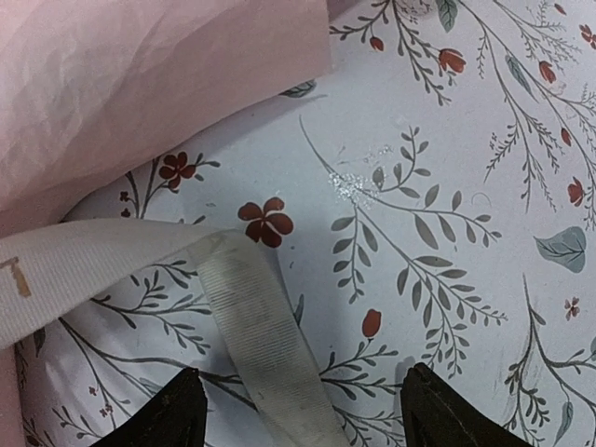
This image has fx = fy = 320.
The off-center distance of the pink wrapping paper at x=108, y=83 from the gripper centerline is 1.4 in to the left.
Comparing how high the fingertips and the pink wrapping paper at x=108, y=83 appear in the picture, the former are lower.
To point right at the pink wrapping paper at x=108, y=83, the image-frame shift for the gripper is up.
